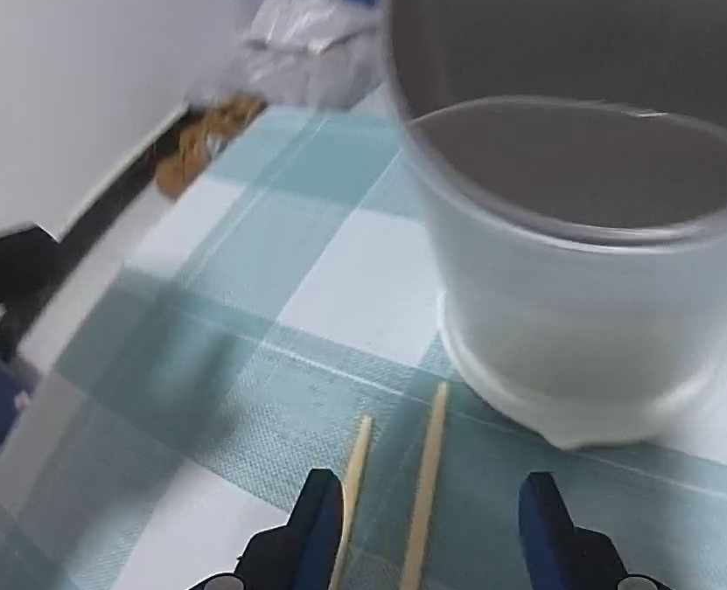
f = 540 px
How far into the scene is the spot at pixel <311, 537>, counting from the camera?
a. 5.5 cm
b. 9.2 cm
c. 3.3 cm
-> b.
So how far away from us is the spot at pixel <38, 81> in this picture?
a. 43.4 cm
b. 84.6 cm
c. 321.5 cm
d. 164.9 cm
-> b.
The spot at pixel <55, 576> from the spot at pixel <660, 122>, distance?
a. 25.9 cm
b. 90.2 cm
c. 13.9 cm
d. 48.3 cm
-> a.
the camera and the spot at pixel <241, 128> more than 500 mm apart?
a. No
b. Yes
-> b.
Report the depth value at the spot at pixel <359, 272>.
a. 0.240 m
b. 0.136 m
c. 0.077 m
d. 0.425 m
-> a.
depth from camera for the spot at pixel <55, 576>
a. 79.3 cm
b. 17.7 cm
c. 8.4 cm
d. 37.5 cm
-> b.
